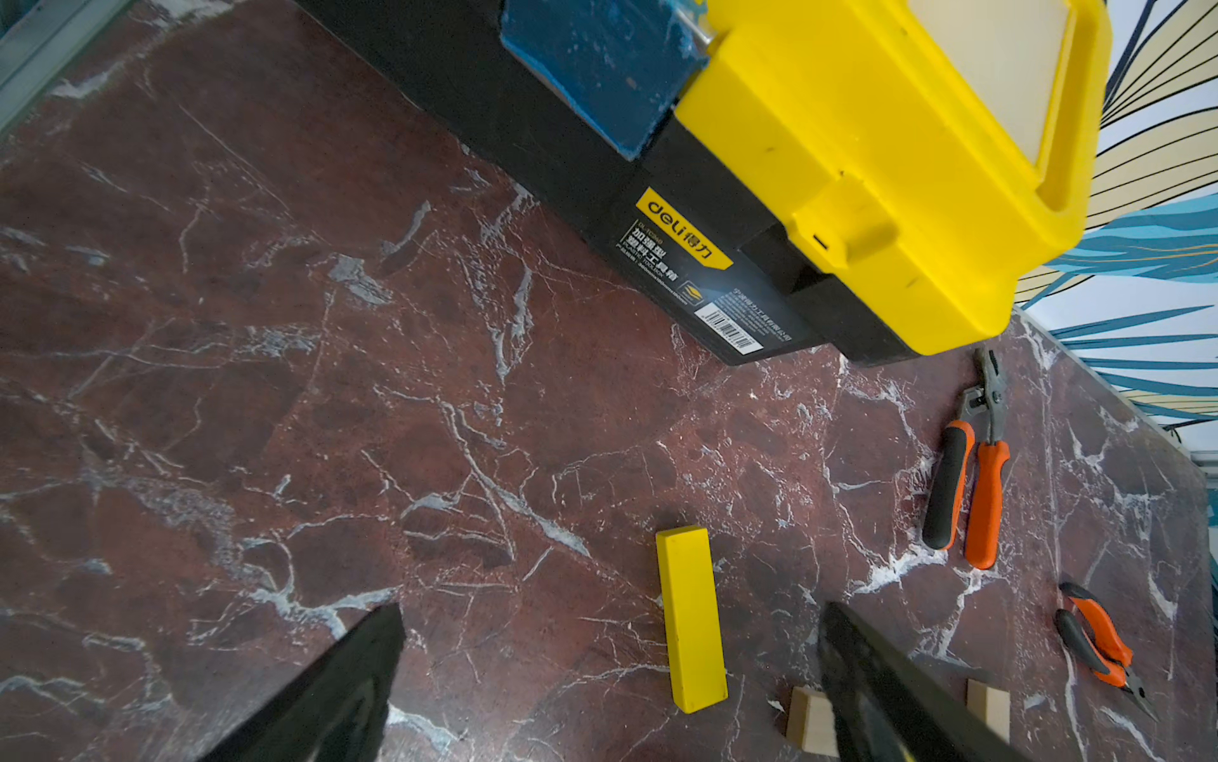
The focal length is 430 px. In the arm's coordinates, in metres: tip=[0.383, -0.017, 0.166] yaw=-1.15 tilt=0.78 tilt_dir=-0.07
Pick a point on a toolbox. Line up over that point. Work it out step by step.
Toolbox: at (822, 181)
Spot straight below the gripper: (493, 536)
Gap right in the image ≈ 0.075 m
Gap up in the image ≈ 0.118 m
Image right, in the arm's axes = (cos(yaw), sin(yaw)) = (cos(-1.15), sin(-1.15)) = (0.408, -0.913)
Image up, in the arm's axes = (-sin(yaw), cos(yaw)) = (0.913, 0.408)
Move = gap right × image right + gap up × image up = 0.075 × (0.408, -0.913) + 0.118 × (0.913, 0.408) = (0.138, -0.020) m
Goal = tip + move = (0.383, -0.017) + (0.138, -0.020) = (0.521, -0.037) m
Distance to move = √(0.138² + (-0.020)²) = 0.139 m
Lined up before moving (within 0.02 m)? 0.139 ≥ 0.02, so no
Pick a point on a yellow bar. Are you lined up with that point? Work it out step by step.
Yellow bar: at (687, 575)
Spot straight below the gripper: (493, 536)
Gap right in the image ≈ 0.109 m
Gap up in the image ≈ -0.025 m
Image right, in the arm's axes = (cos(yaw), sin(yaw)) = (cos(-1.15), sin(-1.15)) = (0.408, -0.913)
Image up, in the arm's axes = (-sin(yaw), cos(yaw)) = (0.913, 0.408)
Move = gap right × image right + gap up × image up = 0.109 × (0.408, -0.913) + (-0.025) × (0.913, 0.408) = (0.022, -0.110) m
Goal = tip + move = (0.383, -0.017) + (0.022, -0.110) = (0.405, -0.127) m
Distance to move = √(0.022² + (-0.110)²) = 0.112 m
Lined up (within 0.02 m)? 0.112 ≥ 0.02, so no
